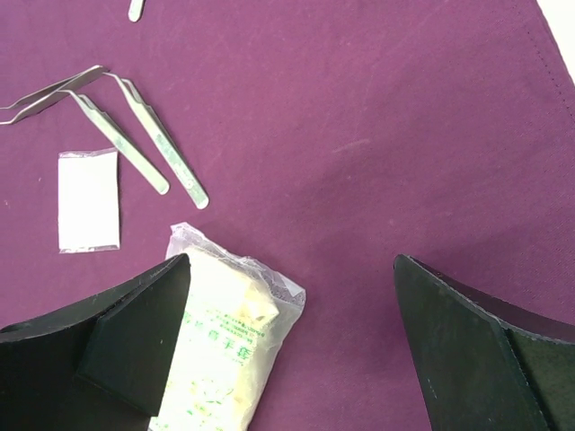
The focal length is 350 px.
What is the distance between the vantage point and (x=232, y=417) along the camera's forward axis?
179 mm

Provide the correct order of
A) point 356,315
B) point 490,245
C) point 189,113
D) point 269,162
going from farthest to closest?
point 189,113
point 269,162
point 356,315
point 490,245

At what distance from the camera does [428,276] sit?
0.376ft

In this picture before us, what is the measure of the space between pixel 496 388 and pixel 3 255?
35.4cm

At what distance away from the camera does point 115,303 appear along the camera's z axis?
9.2 cm

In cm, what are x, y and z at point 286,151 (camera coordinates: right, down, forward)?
(-0.5, -3.9, 19.7)

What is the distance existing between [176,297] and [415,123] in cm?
13.4

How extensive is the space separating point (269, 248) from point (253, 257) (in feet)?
0.037

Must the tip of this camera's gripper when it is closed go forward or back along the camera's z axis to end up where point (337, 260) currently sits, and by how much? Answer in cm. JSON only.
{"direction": "forward", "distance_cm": 3.4}

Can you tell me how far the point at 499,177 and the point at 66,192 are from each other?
27.0 cm

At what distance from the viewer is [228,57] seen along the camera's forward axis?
0.700 ft

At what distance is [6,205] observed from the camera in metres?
0.288

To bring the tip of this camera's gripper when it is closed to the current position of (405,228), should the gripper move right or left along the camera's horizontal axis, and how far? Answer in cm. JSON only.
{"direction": "right", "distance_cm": 5.5}

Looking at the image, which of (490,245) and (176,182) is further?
(176,182)

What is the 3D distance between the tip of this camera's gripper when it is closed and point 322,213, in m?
0.047

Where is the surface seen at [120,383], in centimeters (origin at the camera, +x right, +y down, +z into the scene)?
(-4.5, 4.2, 9.0)

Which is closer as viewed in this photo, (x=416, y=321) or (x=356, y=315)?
(x=416, y=321)

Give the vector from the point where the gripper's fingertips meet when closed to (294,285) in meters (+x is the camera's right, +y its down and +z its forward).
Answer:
(0.001, 0.016, 0.037)

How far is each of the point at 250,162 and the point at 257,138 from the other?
0.55 inches

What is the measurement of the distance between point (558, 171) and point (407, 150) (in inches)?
2.50

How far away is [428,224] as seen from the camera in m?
0.168

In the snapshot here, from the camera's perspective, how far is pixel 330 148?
187 millimetres

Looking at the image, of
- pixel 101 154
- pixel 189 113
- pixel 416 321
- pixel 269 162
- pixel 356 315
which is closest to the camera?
pixel 416 321

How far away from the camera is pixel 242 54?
0.210 meters

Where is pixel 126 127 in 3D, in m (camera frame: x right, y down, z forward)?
(-0.116, -0.064, 0.242)

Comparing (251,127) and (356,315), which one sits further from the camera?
(251,127)

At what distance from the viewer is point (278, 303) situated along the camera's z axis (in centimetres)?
18.0
